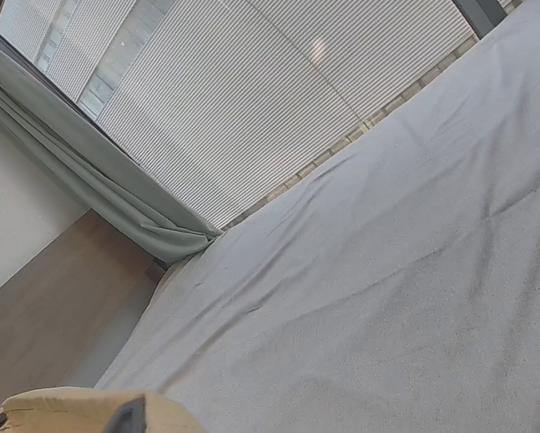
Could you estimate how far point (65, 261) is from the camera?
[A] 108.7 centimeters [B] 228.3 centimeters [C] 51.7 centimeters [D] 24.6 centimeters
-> [A] 108.7 centimeters
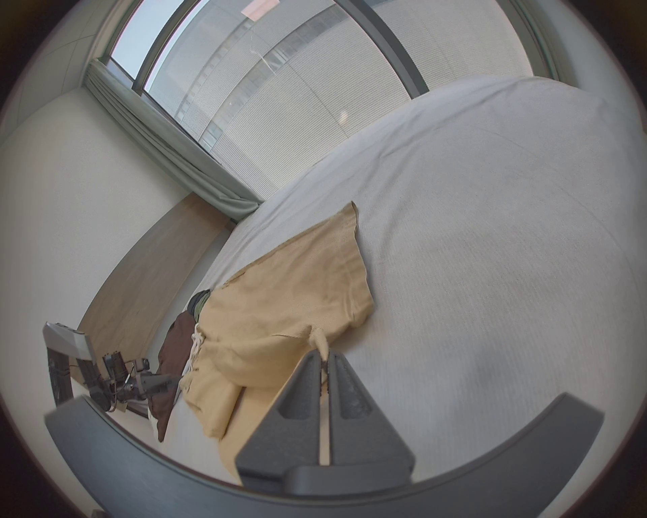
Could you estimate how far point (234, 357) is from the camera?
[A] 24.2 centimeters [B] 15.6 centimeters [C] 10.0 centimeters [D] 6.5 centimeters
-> [B] 15.6 centimeters
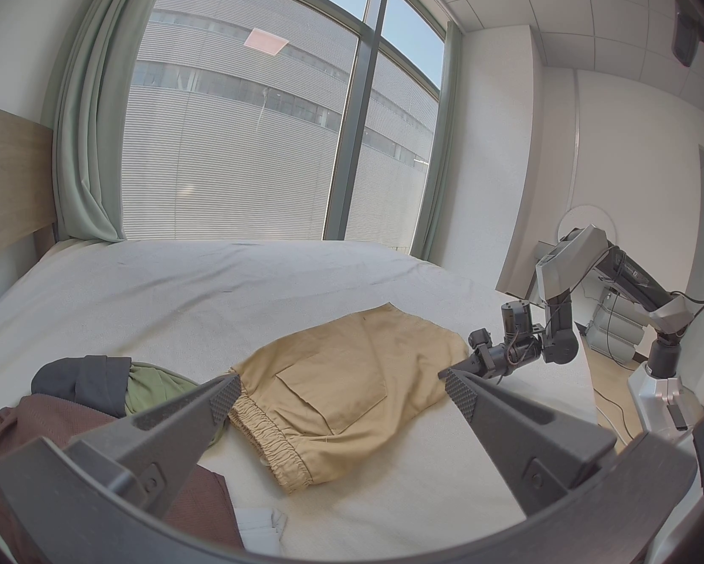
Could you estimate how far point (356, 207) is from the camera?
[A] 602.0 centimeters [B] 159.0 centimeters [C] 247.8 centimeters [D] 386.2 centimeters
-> [B] 159.0 centimeters
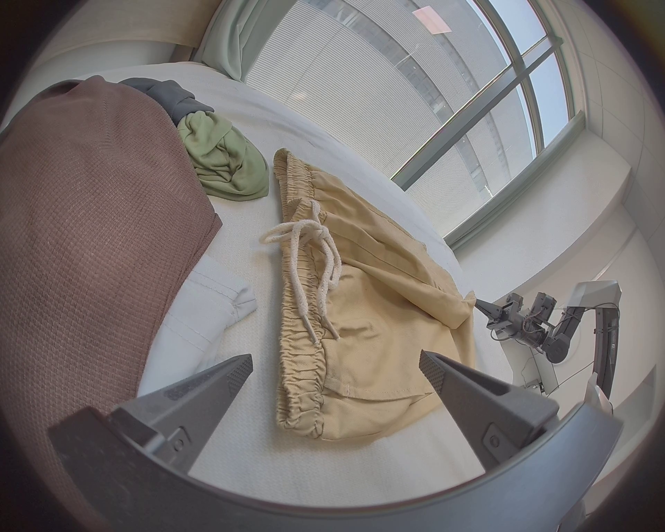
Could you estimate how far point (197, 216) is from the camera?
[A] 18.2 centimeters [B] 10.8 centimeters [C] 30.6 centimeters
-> [B] 10.8 centimeters
